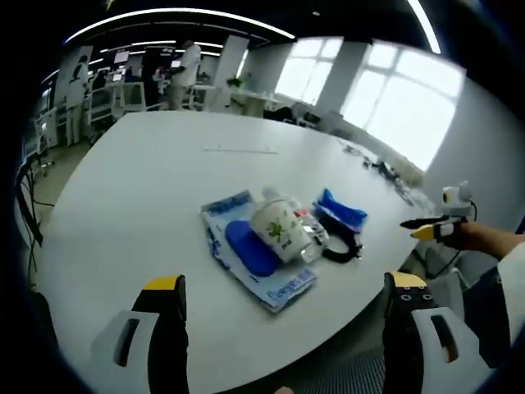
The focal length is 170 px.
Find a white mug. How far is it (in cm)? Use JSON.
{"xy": [274, 222], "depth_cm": 24.9}
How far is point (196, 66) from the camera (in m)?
1.799
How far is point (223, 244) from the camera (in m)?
0.260
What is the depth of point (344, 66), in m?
2.308
